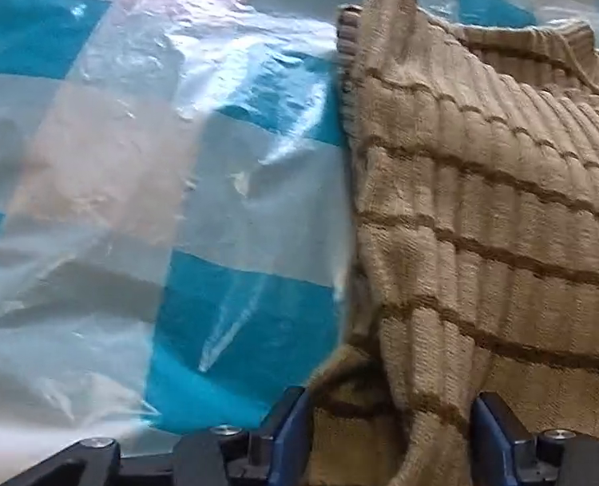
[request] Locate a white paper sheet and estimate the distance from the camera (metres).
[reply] I can't find the white paper sheet in this picture.
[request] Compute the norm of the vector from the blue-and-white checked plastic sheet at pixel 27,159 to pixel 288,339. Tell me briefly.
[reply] approx 0.104 metres
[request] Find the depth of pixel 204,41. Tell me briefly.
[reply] About 0.230 metres.
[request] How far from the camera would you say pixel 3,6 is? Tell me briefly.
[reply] That's 0.219 metres.
